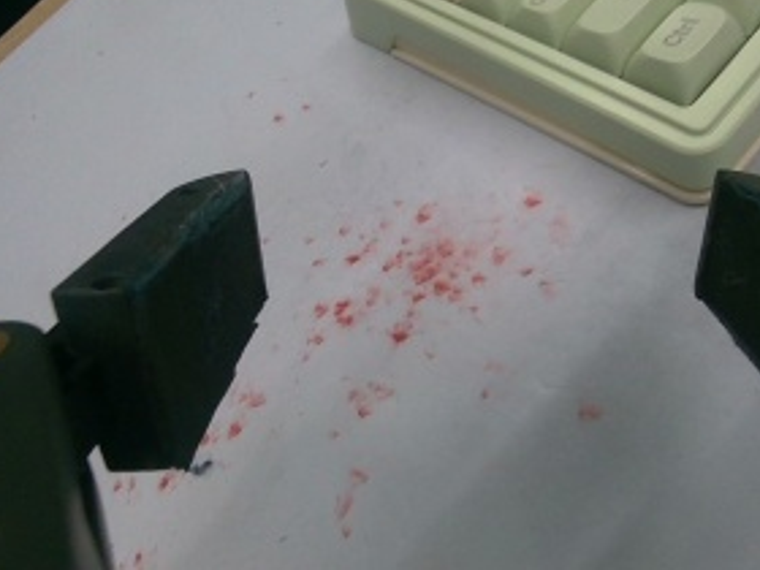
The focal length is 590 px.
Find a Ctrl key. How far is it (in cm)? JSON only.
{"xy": [688, 50], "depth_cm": 12.8}
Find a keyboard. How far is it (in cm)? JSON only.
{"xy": [647, 33], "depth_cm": 13.9}
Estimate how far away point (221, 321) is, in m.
0.088
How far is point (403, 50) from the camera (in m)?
0.204
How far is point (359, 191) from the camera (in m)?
0.186
